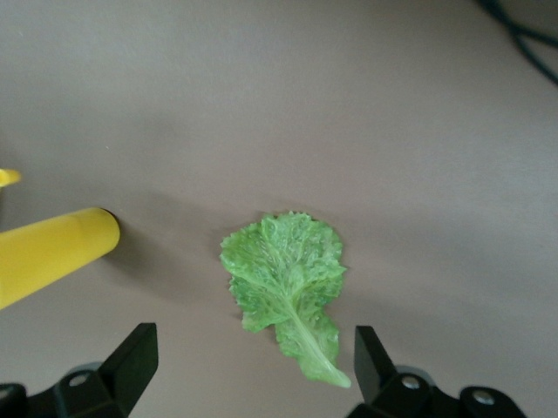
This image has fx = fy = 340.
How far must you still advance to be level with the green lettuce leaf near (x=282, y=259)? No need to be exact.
15 centimetres

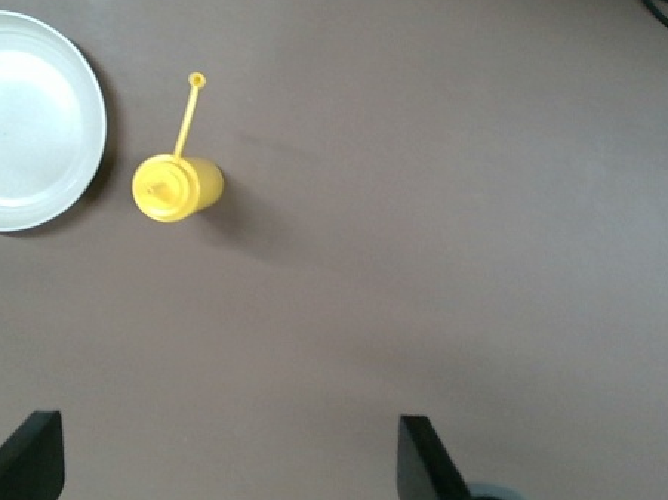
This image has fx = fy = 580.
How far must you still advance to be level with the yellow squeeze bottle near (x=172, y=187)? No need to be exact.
24 centimetres

